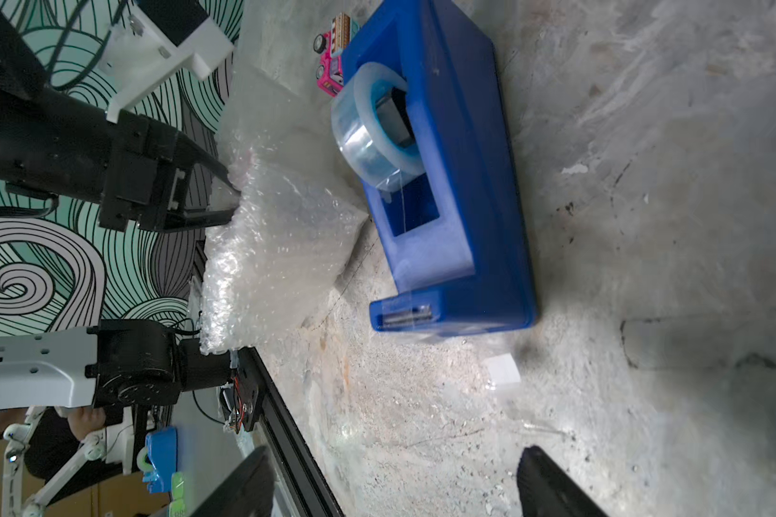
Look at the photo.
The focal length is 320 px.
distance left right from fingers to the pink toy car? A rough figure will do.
5 cm left.
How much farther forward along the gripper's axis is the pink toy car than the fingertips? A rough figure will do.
25 cm.
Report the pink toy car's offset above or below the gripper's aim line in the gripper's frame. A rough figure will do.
13 cm up.
